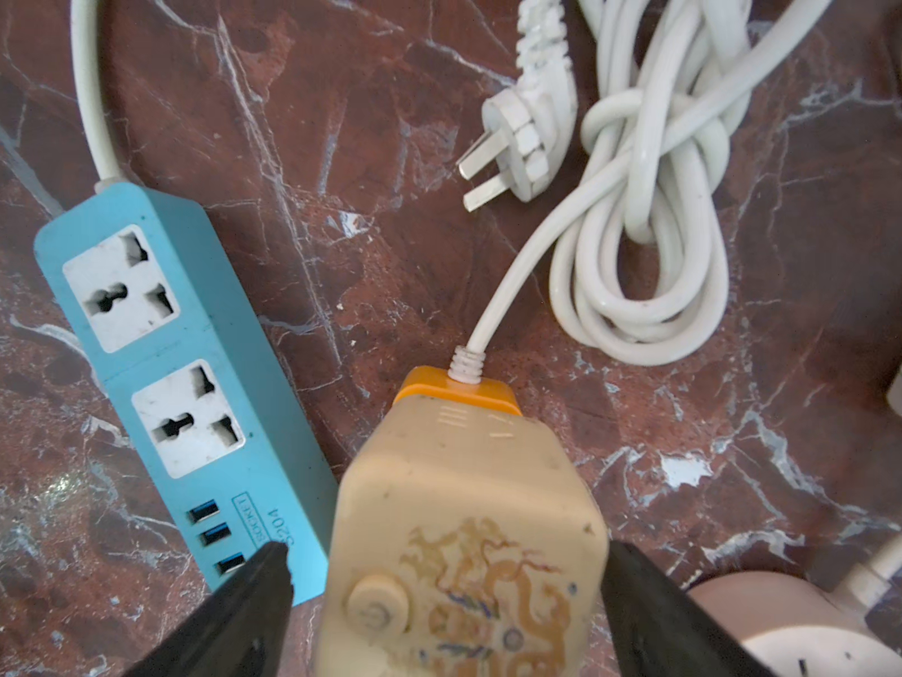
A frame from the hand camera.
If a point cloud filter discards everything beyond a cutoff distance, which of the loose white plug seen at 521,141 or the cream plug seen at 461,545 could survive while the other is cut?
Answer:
the cream plug
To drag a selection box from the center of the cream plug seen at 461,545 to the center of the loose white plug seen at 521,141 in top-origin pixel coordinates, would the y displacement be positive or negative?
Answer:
negative
